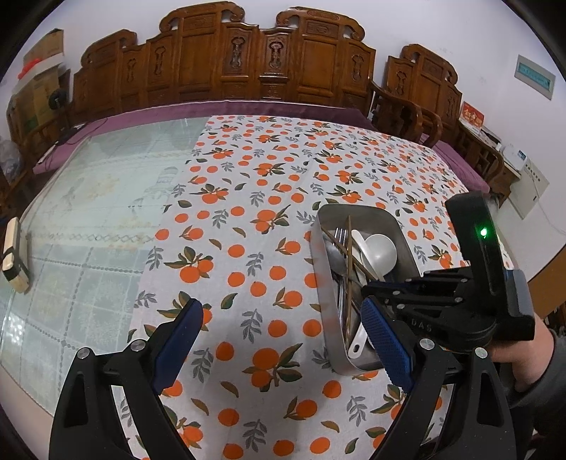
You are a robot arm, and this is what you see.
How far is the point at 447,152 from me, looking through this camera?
98.2 centimeters.

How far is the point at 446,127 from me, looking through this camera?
112.0 centimeters.

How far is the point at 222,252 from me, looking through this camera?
28.2 centimeters.

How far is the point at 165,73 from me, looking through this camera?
86.7 centimeters.

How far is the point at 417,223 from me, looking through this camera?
36.9 centimeters.

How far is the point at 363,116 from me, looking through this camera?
104.5 centimeters.

